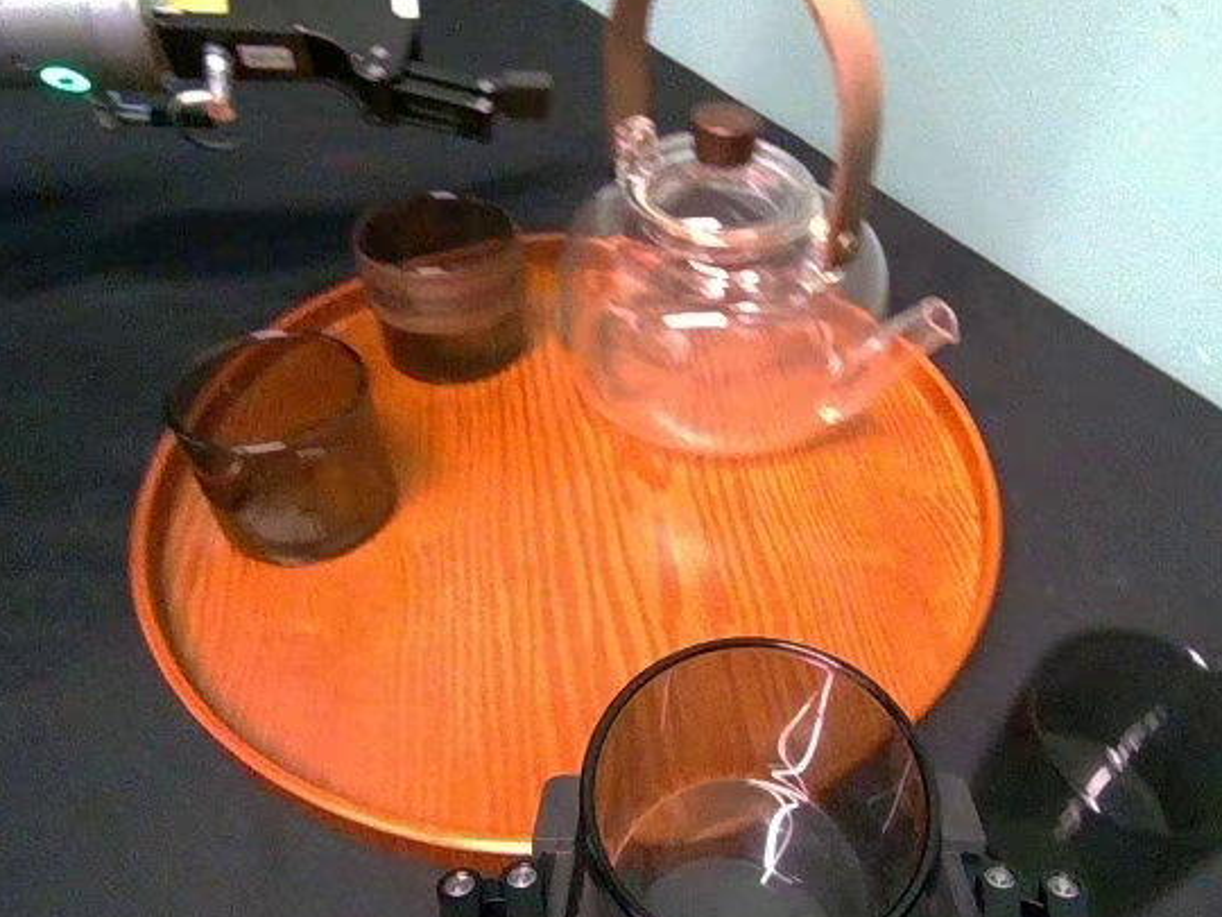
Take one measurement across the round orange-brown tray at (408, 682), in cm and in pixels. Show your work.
Physical span ≈ 32.2 cm
Opposite edges: (156, 662), (951, 392)
Apparent span = √((951 − 156)² + (662 − 392)²) = 840 px
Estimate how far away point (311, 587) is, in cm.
32.2
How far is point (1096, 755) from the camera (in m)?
0.290
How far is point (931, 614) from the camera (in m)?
0.326
